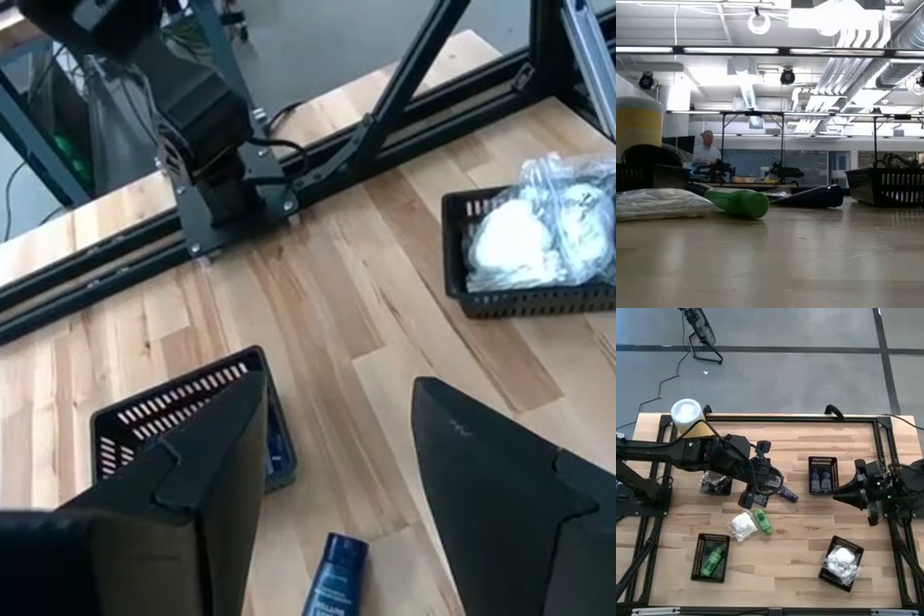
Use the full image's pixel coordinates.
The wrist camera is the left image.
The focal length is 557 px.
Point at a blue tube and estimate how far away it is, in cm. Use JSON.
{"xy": [338, 579], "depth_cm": 35.6}
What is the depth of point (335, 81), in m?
2.29
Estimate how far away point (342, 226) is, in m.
0.58
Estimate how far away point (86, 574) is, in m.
0.04
